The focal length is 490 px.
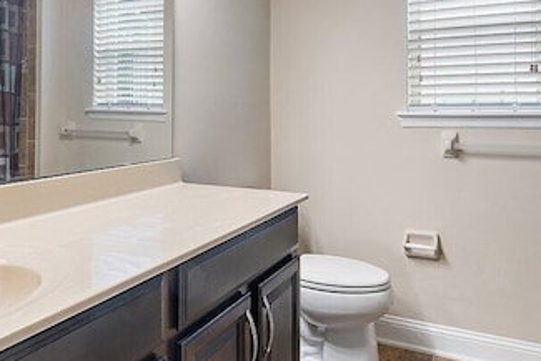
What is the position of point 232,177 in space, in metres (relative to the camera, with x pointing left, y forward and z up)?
(0.18, 2.27, 0.02)

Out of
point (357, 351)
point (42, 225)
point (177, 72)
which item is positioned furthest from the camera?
point (357, 351)

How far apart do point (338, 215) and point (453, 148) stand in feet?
2.13

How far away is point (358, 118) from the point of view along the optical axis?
2.46 meters

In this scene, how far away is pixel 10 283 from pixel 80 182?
1.86ft

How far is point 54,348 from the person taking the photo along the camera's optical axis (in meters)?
0.73

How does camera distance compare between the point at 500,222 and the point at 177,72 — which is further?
the point at 500,222

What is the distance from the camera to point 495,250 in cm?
233

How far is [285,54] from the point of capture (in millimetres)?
2583

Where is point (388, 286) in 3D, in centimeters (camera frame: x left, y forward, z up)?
(-47, 209, -42)

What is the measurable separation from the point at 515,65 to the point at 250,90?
1.19 meters

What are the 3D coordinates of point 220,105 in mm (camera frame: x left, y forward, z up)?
(224, 2139, 336)

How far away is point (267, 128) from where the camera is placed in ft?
8.62

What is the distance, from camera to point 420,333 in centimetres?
249

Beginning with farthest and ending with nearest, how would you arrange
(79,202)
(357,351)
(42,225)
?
(357,351) → (79,202) → (42,225)

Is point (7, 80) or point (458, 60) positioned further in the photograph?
point (458, 60)

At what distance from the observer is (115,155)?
159 cm

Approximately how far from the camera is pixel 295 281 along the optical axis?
166 cm

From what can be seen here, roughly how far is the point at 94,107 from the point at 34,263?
70 cm

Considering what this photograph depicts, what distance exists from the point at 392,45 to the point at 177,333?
5.85 feet

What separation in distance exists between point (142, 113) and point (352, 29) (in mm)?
1239

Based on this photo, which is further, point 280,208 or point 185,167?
point 185,167

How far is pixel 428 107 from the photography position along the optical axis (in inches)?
91.5
